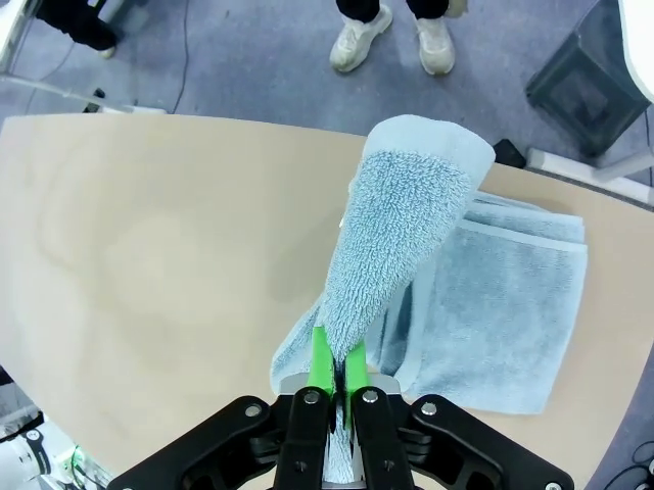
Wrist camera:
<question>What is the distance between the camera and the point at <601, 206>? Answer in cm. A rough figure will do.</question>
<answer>27</answer>
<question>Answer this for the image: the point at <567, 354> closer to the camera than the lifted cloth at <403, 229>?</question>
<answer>no</answer>
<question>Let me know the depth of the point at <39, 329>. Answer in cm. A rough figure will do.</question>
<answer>53</answer>
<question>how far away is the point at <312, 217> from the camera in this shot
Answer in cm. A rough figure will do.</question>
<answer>35</answer>
